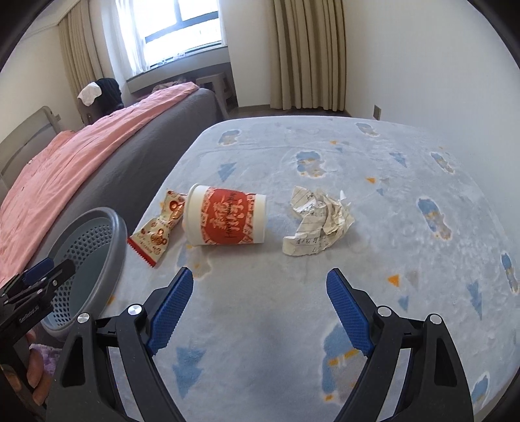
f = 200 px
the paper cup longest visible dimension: 82mm
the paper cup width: 57mm
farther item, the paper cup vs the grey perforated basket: the grey perforated basket
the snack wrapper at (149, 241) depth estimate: 223mm
